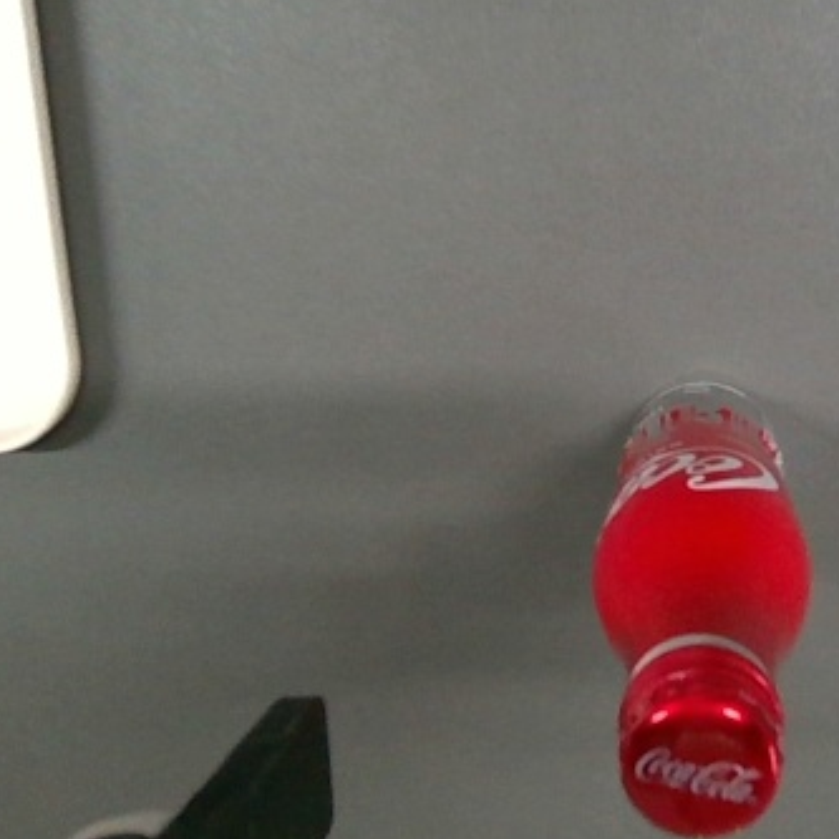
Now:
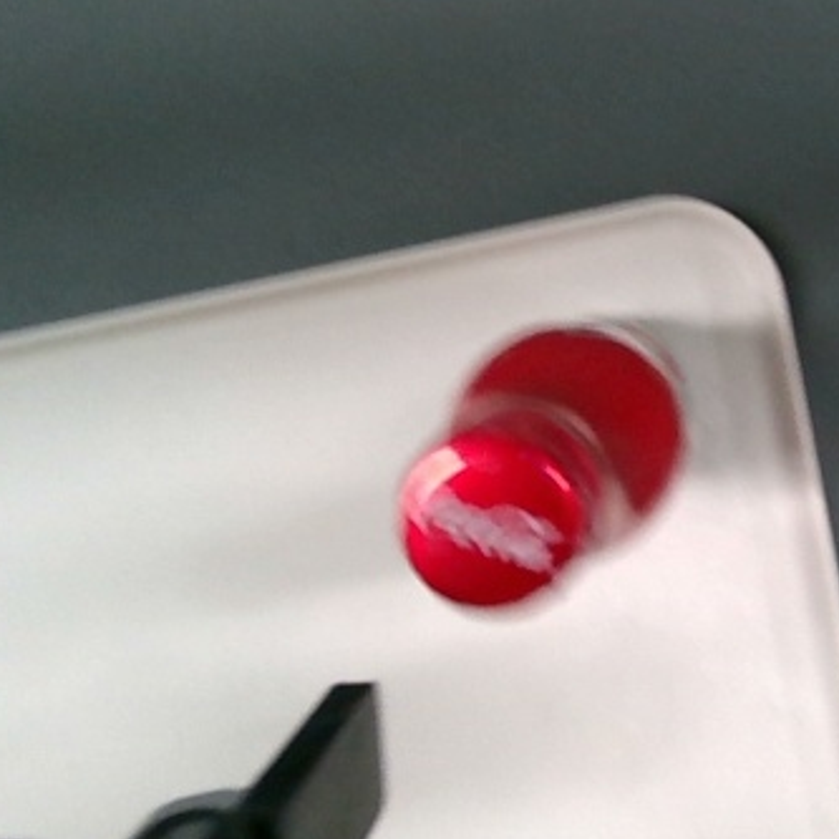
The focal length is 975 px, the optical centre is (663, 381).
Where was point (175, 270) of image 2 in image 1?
out of view
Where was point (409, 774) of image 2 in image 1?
out of view
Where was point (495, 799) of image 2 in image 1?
out of view
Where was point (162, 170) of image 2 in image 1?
out of view
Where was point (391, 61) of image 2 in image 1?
out of view
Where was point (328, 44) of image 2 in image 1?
out of view
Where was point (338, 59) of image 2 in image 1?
out of view
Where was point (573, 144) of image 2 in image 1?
out of view
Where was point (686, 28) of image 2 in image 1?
out of view
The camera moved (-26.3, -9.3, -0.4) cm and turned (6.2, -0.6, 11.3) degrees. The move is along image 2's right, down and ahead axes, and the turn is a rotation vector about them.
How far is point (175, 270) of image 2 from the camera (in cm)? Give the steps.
Match in image 1: out of view, so can't triangulate
Depth ≈ 31.7 cm
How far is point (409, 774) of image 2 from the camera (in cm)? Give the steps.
Match in image 1: out of view, so can't triangulate
Depth ≈ 32.9 cm
